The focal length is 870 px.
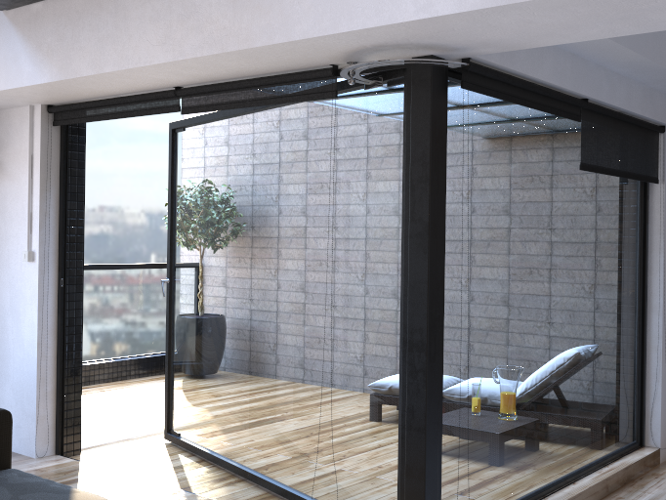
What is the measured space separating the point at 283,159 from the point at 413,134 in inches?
43.2

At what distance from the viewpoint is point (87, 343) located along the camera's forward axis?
7793 millimetres

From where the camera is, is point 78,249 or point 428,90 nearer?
point 428,90

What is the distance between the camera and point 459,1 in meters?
2.82

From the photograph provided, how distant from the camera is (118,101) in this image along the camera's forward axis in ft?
15.2

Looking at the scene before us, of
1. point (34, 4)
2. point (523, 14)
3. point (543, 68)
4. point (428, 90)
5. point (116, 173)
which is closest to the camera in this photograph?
point (523, 14)

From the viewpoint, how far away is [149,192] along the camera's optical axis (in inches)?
1693

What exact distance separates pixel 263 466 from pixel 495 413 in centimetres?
133

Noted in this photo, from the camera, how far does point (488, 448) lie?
4002mm

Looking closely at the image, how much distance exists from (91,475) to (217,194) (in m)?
1.71

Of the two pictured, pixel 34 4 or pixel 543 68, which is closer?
pixel 543 68

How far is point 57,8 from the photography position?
4.23m

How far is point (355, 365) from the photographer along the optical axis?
394 cm

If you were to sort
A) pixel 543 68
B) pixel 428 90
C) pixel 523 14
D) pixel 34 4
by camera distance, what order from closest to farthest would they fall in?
pixel 523 14
pixel 428 90
pixel 543 68
pixel 34 4

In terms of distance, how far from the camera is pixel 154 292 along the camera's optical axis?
8.39m

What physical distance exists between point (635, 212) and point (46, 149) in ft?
11.9

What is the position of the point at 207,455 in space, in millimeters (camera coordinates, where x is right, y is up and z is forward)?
(-738, -1210, 5119)

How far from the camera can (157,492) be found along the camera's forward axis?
441 centimetres

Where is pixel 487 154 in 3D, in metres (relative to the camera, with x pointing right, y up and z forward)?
(0.71, 0.43, 3.94)

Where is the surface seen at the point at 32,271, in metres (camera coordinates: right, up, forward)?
(-1.75, -0.13, 5.06)

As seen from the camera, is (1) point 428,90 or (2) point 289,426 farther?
(2) point 289,426

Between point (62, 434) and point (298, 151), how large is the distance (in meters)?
2.28

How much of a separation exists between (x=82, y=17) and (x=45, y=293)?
1.73 m
